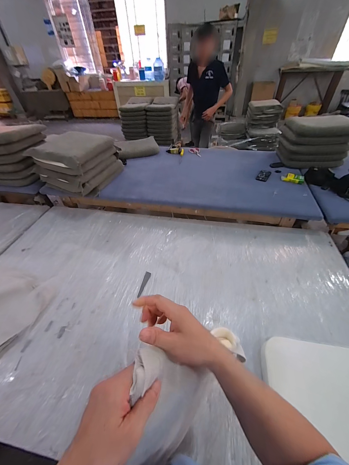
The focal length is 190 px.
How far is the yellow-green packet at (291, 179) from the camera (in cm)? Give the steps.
Edge pixels: (281, 176), (304, 181)
Physical size ≈ 17.7 cm
Size in the image = √((304 − 281)² + (181 − 176)²) = 24 px
Depth = focal length × physical size ÷ size in the image = 190 × 17.7 ÷ 24 = 140.1 cm
